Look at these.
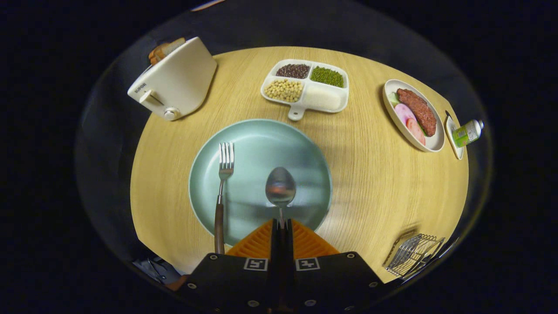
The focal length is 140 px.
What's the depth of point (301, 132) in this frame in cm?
18.8 cm.
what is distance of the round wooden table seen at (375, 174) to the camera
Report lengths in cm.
19.5 cm.
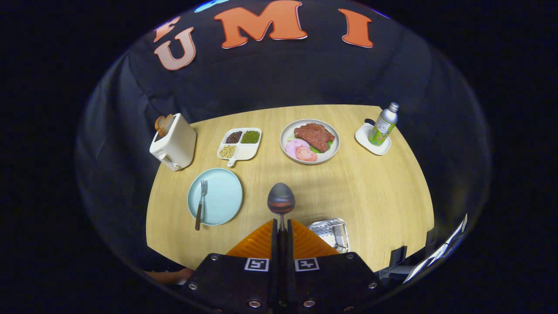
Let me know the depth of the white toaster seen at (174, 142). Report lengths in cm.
39.6 cm.
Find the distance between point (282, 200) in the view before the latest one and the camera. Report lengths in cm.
17.5 cm.
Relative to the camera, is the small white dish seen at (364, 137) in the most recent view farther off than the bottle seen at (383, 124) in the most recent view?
Yes.
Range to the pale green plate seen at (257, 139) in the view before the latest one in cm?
21.3 cm.
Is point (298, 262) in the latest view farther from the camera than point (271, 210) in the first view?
No.
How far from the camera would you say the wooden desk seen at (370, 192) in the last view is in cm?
36.0 cm.
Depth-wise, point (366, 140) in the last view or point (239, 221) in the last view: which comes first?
Point (239, 221) in the last view.
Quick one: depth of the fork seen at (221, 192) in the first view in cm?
19.5 cm.
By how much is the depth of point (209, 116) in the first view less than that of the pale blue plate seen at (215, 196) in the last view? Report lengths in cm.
15.9 cm.
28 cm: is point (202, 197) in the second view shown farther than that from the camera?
Yes.
